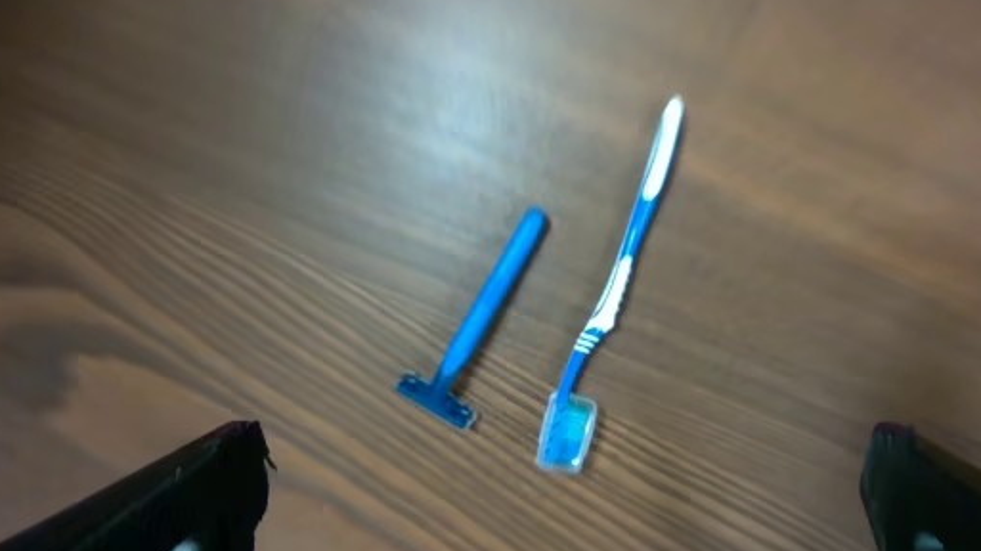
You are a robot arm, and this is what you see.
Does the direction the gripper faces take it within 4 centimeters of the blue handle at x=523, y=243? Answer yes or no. No
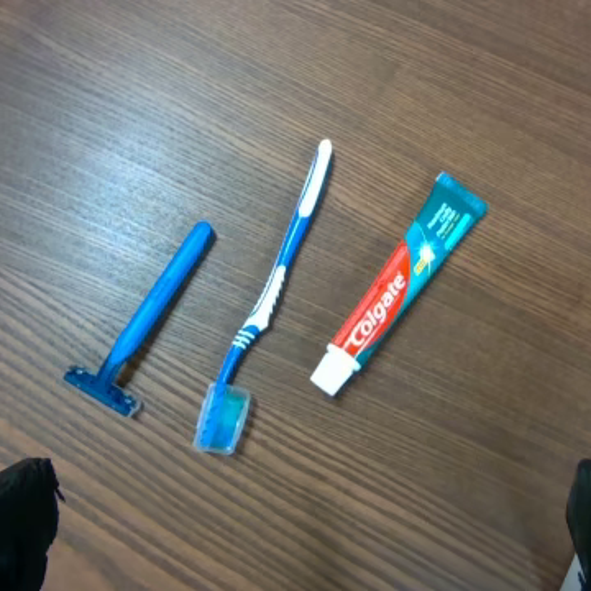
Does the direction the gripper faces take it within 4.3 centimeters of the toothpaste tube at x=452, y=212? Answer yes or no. No
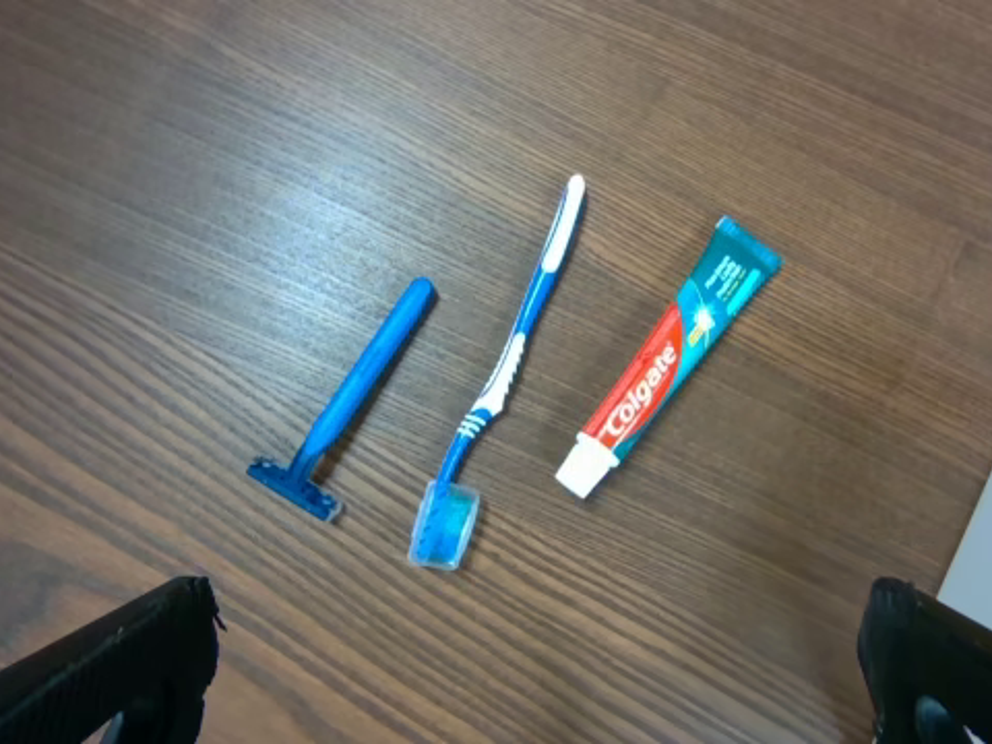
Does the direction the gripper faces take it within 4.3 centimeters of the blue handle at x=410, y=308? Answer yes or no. No
